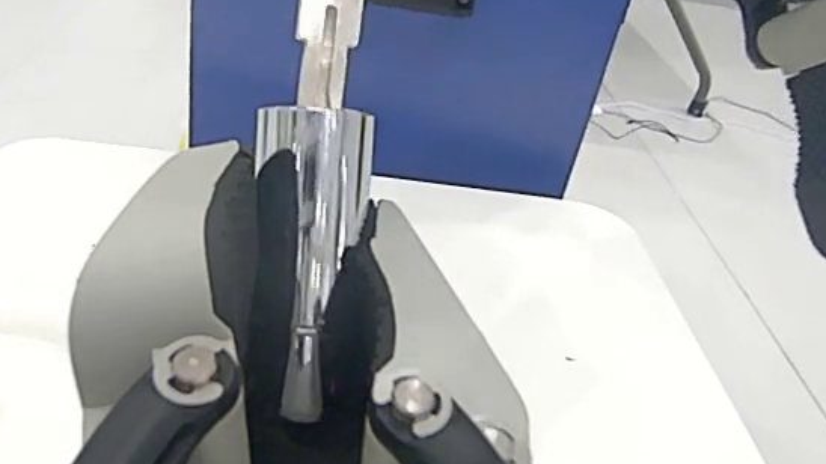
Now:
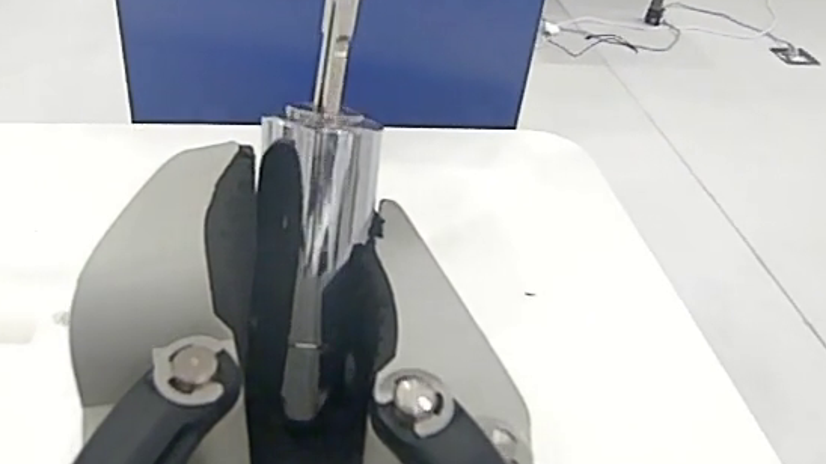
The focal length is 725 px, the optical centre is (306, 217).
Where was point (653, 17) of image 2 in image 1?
[696, 109]
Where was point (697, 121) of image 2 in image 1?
[733, 214]
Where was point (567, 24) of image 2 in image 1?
[611, 107]
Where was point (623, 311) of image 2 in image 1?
[660, 386]
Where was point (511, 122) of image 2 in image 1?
[558, 193]
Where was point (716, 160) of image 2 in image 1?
[750, 255]
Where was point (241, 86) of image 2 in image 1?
hidden
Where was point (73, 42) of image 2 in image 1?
[125, 74]
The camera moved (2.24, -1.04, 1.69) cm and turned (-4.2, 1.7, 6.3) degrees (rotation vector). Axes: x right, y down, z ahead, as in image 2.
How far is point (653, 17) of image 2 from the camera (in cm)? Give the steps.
Match in image 1: (696, 109)
Lens distortion: small
With the camera's turn undone = (696, 109) rotated by (4.2, -1.7, -6.3) degrees = (658, 15)
Shift in x = 658 - 653 = 5 px, too small to triangulate
Estimated depth: about 250.6 cm
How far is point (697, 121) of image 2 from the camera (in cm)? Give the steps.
Match in image 1: (733, 214)
Lens distortion: too large to triangulate
Estimated depth: about 197.5 cm
